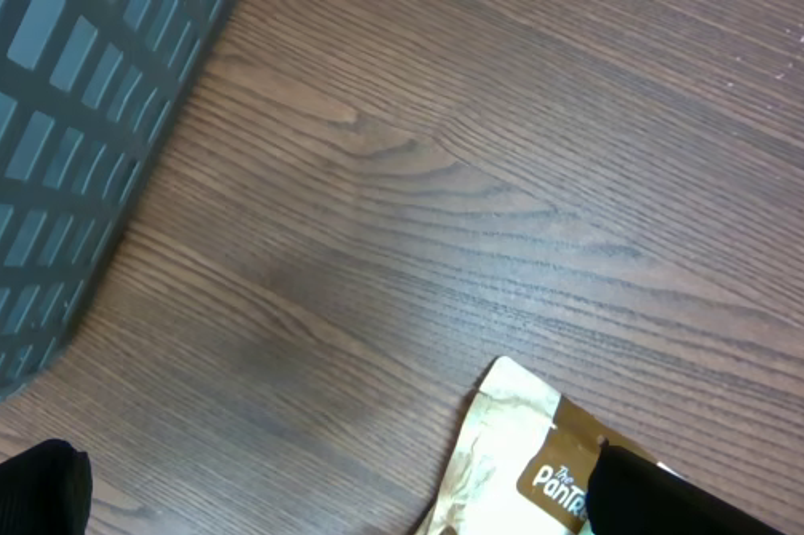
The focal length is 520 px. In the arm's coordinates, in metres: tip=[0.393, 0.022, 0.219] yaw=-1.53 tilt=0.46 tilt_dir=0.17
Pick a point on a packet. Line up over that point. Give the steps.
Packet: at (507, 518)
Where the gripper would land: (353, 344)
Gap right in the picture: about 0.090 m
Gap up in the picture: about -0.096 m
Picture right, in the arm's axes = (cos(yaw), sin(yaw)) = (cos(-1.53), sin(-1.53)) = (0.041, -0.999)
Picture up, in the arm's axes = (-sin(yaw), cos(yaw)) = (0.999, 0.041)
Move = gap right * picture right + gap up * picture up = 0.090 * (0.041, -0.999) + (-0.096) * (0.999, 0.041) = (-0.092, -0.094) m
New position = tip + move = (0.393, 0.022) + (-0.092, -0.094) = (0.301, -0.072) m
Length of the move = sqrt((-0.092)^2 + (-0.094)^2) = 0.132 m
Lined up before the move (within 0.02 m)? 0.132 >= 0.02, so no
